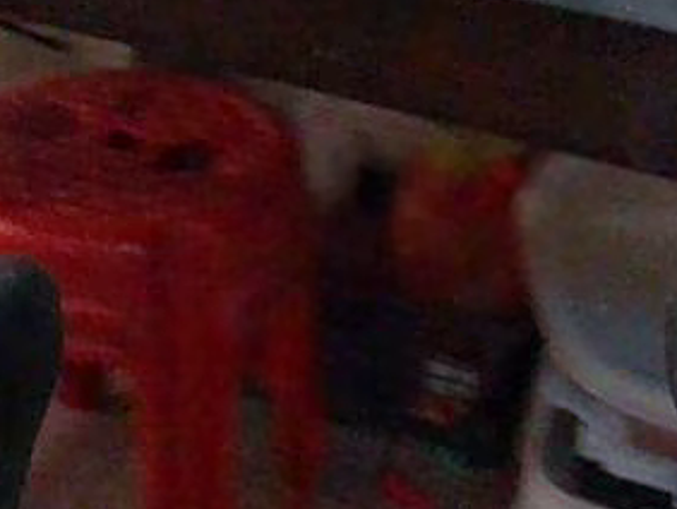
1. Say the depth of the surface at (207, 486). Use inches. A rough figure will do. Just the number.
29
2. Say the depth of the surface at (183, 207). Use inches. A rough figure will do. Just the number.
25
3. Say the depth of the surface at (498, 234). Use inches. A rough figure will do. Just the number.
36
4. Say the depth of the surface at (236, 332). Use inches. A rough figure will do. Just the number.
27
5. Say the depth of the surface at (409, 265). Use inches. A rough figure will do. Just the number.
38
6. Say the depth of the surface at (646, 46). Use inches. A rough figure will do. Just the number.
15
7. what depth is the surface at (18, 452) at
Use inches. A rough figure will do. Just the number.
3
